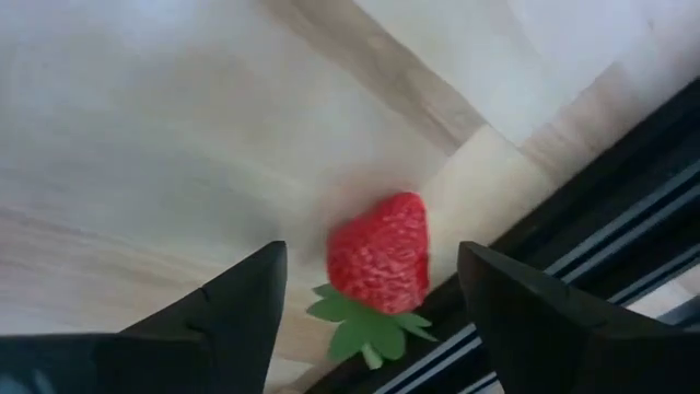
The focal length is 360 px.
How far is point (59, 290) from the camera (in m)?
0.107
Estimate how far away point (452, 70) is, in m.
0.089
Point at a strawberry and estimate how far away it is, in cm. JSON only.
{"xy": [377, 244], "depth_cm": 9.5}
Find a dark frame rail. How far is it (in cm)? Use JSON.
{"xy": [608, 235], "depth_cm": 12.1}
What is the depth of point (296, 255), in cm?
12.0
